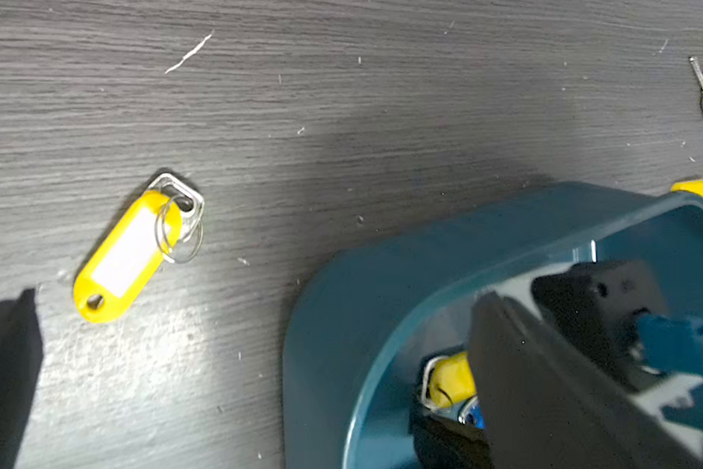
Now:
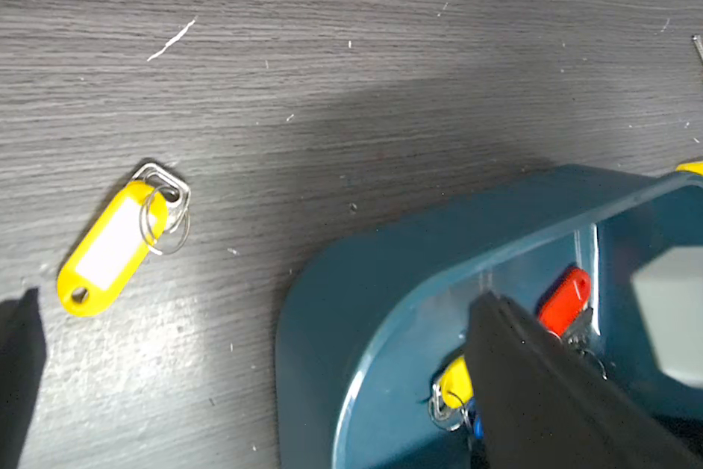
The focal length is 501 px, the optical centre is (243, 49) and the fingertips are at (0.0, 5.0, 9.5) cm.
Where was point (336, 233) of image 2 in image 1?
[343, 245]
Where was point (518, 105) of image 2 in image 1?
[520, 122]
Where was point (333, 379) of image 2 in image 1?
[343, 388]
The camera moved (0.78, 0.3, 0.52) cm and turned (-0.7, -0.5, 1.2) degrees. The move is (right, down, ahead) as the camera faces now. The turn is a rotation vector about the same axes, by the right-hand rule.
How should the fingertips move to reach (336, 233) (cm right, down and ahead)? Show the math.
Match in image 1: (343, 245)
Lens distortion: small
With the camera's turn undone = (343, 245) rotated by (0.7, 0.5, -1.2) degrees = (351, 236)
Parallax in x = 351 - 336 = 15 px
Pixels from centre = 351 - 243 = 108 px
Depth = (focal length * move right - pixels from centre * move ahead) / parallax = (501 * 0.78 - 108 * 0.52) / 15 = (390.78 - 56.16) / 15 = 334.62 / 15 = 22.3 cm
Right of the camera ≈ 4.1 cm
Down from the camera ≈ 7.7 cm
From the fingertips = (right, down, depth) - fingertips = (4.1, 7.7, 22.3) - (0.0, 5.0, 9.5) = (4.1, 2.7, 12.8) cm
Between the fingers? no
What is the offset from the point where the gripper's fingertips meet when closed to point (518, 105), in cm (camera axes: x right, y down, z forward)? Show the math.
Match in image 1: (520, 122)
Lens distortion: small
With the camera's turn undone = (520, 122) rotated by (0.7, 0.5, -1.2) degrees = (527, 110)
Parallax in x = 527 - 518 = 9 px, too small to triangulate
Depth ≈ 27.9 cm
Right of the camera = (x - centre x) * depth / focal length = (518 - 243) * 27.9 / 501 = 15.3 cm
Down from the camera = (y - centre y) * depth / focal length = (105 - 49) * 27.9 / 501 = 3.1 cm
From the fingertips = (right, down, depth) - fingertips = (15.3, 3.1, 27.9) - (0.0, 5.0, 9.5) = (15.3, -1.9, 18.4) cm
Between the fingers? no
